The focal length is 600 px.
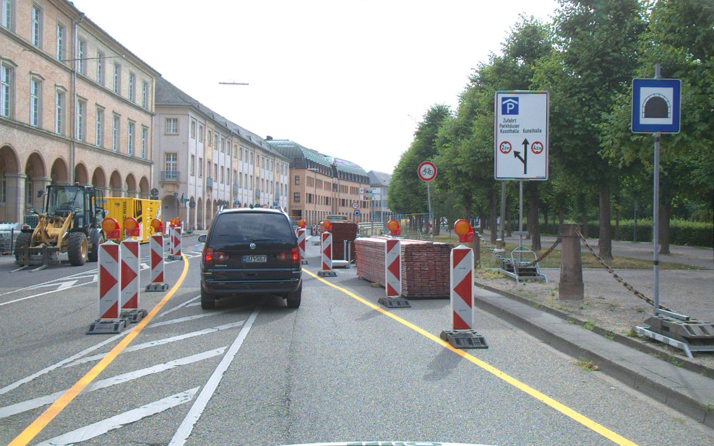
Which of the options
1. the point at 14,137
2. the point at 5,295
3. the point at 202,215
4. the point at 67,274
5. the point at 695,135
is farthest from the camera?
the point at 202,215

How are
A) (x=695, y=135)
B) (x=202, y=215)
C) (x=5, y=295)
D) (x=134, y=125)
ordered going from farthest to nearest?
(x=202, y=215) → (x=134, y=125) → (x=695, y=135) → (x=5, y=295)

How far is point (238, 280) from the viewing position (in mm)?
9575

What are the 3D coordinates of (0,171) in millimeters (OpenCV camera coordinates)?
(-21302, -2659, 35325)

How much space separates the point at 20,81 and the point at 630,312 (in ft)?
106

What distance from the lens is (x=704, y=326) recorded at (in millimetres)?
6240

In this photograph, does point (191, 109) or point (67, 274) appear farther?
point (191, 109)

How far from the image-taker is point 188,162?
65765mm

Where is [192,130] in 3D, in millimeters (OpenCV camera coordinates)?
(-19043, -9521, 67141)

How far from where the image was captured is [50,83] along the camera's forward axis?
3472 centimetres

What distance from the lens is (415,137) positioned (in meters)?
57.5

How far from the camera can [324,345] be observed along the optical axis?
7.48m

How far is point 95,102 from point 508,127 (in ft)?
110

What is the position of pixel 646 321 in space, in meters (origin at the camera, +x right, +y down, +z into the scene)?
(3.76, 1.29, 7.96)

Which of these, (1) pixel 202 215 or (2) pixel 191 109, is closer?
(2) pixel 191 109

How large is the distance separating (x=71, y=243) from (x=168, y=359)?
50.3ft

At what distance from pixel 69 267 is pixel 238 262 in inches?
485

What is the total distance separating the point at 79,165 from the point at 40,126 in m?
5.50

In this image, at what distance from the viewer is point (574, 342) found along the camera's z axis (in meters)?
7.21

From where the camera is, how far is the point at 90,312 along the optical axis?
33.1 feet

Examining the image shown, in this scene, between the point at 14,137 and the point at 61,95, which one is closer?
the point at 14,137

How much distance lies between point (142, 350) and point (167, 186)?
202 ft

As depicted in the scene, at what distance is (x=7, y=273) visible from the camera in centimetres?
1739
